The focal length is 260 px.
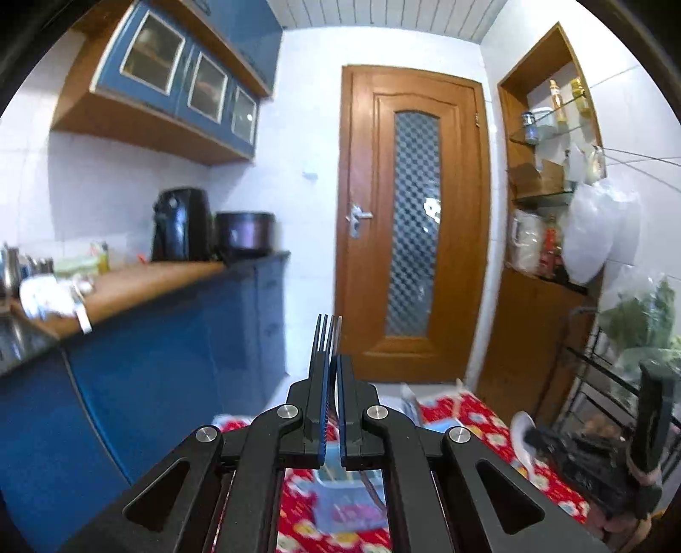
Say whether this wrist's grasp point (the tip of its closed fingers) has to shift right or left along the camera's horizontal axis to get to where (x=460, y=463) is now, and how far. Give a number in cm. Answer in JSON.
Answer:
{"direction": "right", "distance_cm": 3.4}

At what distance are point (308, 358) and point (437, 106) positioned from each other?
1712mm

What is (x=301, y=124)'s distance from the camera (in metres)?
1.268

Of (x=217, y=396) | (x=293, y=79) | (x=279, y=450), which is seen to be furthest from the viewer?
(x=293, y=79)

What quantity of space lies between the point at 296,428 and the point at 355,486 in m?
0.202

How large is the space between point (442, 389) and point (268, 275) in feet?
4.085

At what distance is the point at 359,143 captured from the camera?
1245 mm

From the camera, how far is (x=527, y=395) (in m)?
0.837

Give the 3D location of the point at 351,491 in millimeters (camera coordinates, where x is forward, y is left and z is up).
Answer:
(209, -16, -201)

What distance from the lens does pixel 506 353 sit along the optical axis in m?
1.068

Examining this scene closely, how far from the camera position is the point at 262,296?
1.169 m

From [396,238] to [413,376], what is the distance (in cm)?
83.9

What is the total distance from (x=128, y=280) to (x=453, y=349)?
1605 mm

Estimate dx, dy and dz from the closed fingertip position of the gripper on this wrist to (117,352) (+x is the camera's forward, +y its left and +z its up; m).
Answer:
(0.239, 0.420, -0.083)

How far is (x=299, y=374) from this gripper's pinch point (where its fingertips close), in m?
1.591

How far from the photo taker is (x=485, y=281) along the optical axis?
135.2 centimetres

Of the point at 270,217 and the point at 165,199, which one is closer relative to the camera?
the point at 165,199

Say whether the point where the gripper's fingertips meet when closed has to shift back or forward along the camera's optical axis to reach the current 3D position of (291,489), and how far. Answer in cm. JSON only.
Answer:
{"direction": "forward", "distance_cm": 18.0}

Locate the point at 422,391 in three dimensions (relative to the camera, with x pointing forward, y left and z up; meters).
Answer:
(1.470, -0.532, -0.615)

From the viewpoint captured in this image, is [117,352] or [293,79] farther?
[293,79]

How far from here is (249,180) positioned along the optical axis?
54.02 inches

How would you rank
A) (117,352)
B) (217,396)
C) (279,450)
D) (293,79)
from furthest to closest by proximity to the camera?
(293,79), (217,396), (117,352), (279,450)

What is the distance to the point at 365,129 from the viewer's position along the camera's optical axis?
1.222m

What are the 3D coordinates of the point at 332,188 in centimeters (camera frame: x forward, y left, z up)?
(134.2, 1.6, 55.3)

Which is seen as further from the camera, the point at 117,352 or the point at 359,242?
the point at 359,242

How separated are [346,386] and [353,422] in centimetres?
1.8

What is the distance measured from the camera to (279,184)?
1365mm
